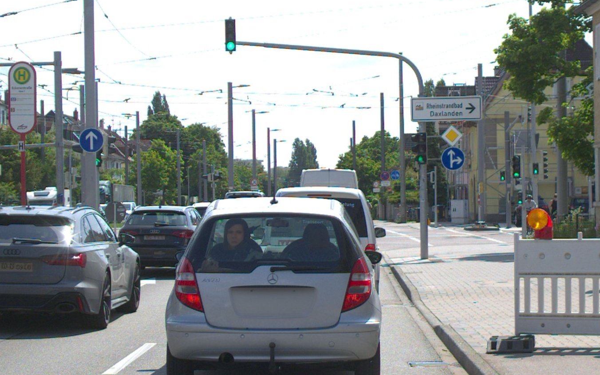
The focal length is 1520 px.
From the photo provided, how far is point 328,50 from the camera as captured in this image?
38842 mm

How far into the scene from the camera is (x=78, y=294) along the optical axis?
17.3 m

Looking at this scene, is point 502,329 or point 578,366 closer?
point 578,366

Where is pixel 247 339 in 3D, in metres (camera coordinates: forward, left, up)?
(11.69, 0.40, -1.16)

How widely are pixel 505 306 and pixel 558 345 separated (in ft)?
22.4

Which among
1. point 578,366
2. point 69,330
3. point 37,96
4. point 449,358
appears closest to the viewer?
point 578,366

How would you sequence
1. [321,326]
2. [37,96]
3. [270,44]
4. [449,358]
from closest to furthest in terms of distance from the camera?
[321,326] < [449,358] < [37,96] < [270,44]

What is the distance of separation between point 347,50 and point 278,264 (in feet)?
88.1

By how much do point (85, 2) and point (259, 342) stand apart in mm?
26241

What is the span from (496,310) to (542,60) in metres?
20.6

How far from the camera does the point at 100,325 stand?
1797 centimetres

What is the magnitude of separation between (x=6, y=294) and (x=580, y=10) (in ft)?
92.3

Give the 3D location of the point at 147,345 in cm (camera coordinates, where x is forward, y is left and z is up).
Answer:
(1660, 166, -172)

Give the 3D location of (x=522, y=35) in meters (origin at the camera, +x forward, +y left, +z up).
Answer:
(40.60, -5.93, 4.02)

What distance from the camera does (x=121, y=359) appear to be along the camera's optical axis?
49.0 feet

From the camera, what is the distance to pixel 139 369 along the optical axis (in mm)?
14223

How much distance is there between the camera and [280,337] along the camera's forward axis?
1174cm

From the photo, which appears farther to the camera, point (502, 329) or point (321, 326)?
point (502, 329)

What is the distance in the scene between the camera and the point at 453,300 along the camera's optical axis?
23836 mm

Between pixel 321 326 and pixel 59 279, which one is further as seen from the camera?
pixel 59 279

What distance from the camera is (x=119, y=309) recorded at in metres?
18.5

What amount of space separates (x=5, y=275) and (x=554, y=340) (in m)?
6.20

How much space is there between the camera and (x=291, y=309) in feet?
38.9
